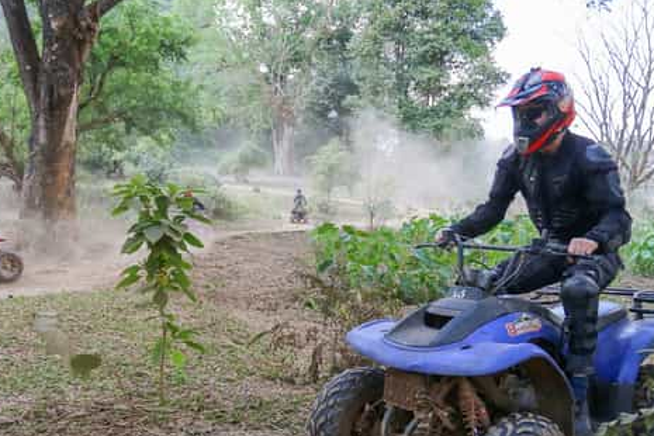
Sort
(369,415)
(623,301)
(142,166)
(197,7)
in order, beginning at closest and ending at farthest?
(369,415)
(623,301)
(142,166)
(197,7)

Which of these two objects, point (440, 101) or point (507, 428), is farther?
point (440, 101)

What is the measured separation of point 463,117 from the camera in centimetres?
3255

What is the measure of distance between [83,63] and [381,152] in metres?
25.1

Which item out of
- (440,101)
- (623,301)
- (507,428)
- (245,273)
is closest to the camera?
(507,428)

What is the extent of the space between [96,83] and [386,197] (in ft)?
45.0

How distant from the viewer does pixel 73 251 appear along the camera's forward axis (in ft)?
38.3

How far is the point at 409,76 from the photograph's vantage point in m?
33.1

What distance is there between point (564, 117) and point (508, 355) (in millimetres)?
1445

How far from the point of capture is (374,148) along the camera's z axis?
35453mm

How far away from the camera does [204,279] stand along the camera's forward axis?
9265 mm

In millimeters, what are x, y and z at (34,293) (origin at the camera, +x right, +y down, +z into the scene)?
(-3760, 986, 8388)

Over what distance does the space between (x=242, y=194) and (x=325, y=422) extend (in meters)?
27.6

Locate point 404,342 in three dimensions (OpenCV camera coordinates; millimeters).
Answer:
(349, 560, 2816)

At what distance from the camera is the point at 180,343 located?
5952 mm

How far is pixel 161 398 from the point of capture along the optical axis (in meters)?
4.42

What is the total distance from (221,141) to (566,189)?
5149 centimetres

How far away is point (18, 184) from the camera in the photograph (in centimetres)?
1616

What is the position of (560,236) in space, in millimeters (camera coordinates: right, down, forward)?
(1345, 110, 3616)

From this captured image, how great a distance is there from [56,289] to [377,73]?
89.9 feet

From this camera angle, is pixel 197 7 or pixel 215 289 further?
pixel 197 7

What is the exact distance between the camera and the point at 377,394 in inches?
128
